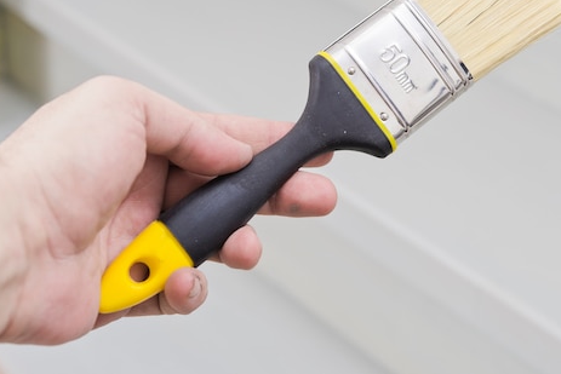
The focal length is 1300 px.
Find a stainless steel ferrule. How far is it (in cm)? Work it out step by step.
Location: (401, 65)
Edge pixels: (366, 18), (435, 113)
Size in pixels = √((435 - 366)² + (113 - 18)²) = 117 px
Actual size ≈ 4.9 cm
Depth = focal length × actual size / size in pixels = 1300 × 4.9 / 117 = 54.4 cm
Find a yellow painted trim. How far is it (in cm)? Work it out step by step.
Location: (361, 99)
Edge pixels: (325, 52), (396, 148)
Size in pixels = √((396 - 325)² + (148 - 52)²) = 119 px
Actual size ≈ 5.0 cm
Depth = focal length × actual size / size in pixels = 1300 × 5.0 / 119 = 54.6 cm
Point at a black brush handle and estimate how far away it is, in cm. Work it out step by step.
Location: (242, 189)
Edge pixels: (99, 303), (359, 99)
Size in pixels = √((359 - 99)² + (303 - 99)²) = 330 px
Actual size ≈ 14.0 cm
Depth = focal length × actual size / size in pixels = 1300 × 14.0 / 330 = 55.2 cm
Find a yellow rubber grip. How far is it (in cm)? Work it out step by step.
Location: (148, 255)
Edge pixels: (99, 310), (175, 237)
Size in pixels = √((175 - 99)² + (310 - 237)²) = 105 px
Actual size ≈ 4.4 cm
Depth = focal length × actual size / size in pixels = 1300 × 4.4 / 105 = 54.5 cm
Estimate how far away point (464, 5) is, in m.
0.555
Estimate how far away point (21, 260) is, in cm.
52.9
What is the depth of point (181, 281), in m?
0.542
